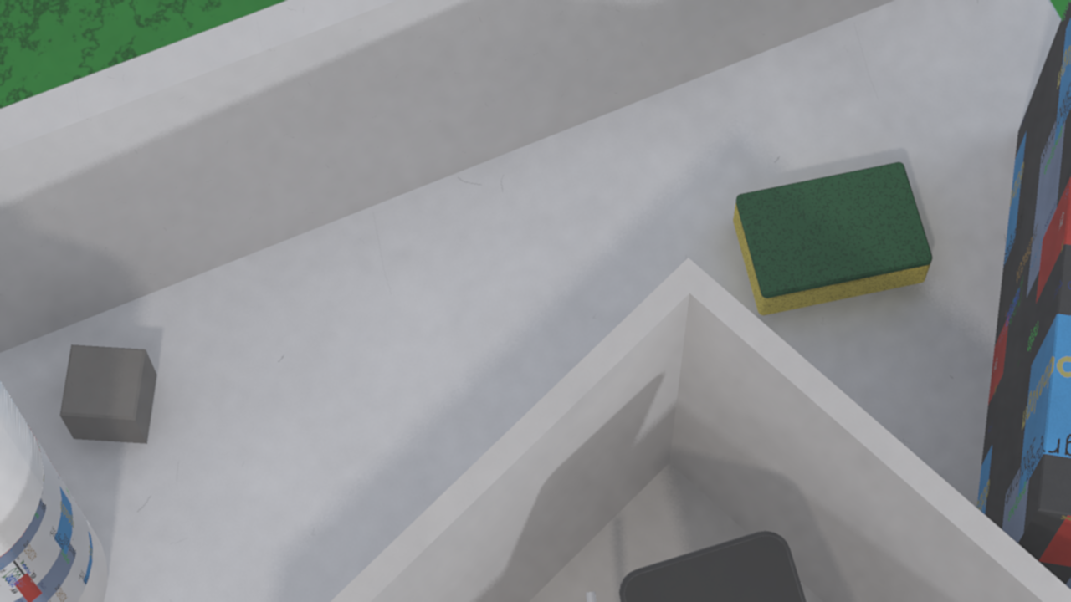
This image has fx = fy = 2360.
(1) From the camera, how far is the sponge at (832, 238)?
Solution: 47.2 in
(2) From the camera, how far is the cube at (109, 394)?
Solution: 45.8 in
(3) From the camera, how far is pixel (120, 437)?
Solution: 46.7 in
